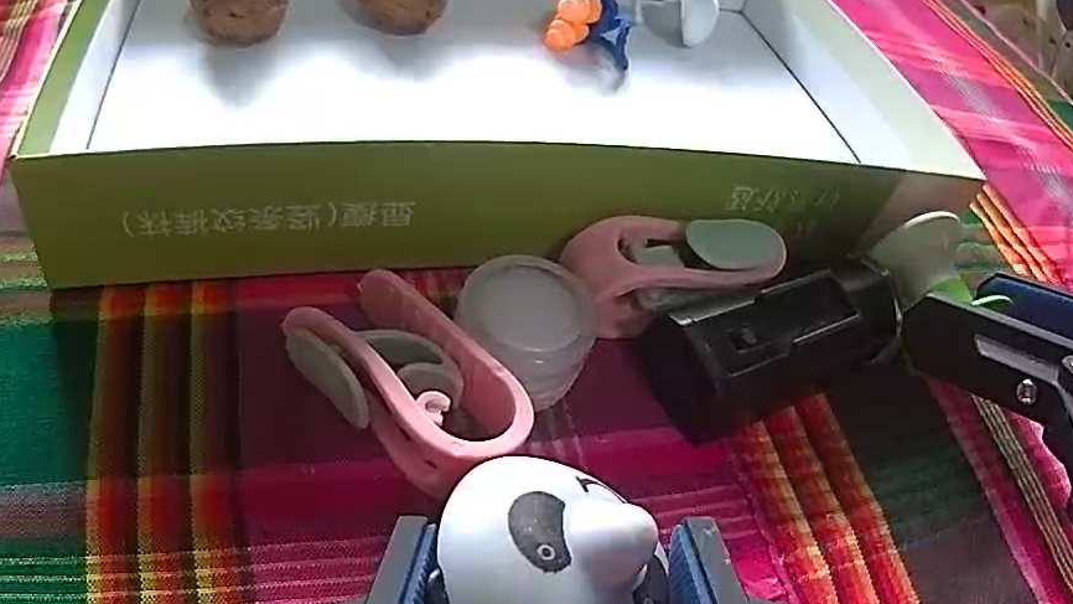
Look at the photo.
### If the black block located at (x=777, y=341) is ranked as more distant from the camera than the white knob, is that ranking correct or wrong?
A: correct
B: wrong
B

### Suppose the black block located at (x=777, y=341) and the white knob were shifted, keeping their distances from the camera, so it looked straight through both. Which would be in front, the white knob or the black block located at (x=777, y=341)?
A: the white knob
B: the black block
B

